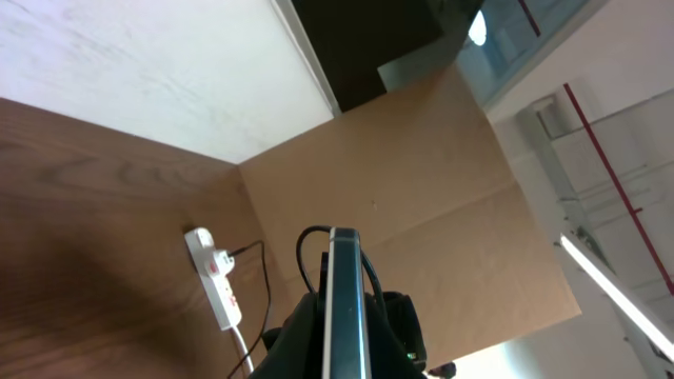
Between point (526, 77) and point (382, 133), the nearer to the camera turns out to be point (382, 133).
The real-world distance between point (417, 183) and point (67, 101) is approximately 83.4 cm.
The scene depth at point (67, 101) is 48.8 cm.
The scene depth at point (225, 23) is 47.2 cm.
As for point (417, 183) and point (40, 136), the farther away is point (417, 183).
Point (95, 84) is at a depth of 47.8 cm.
Measured in 3D, the distance from point (95, 84) to point (40, 136) is 9.9 cm.
distance from point (526, 77) to point (382, 133) is roughly 150.9 cm
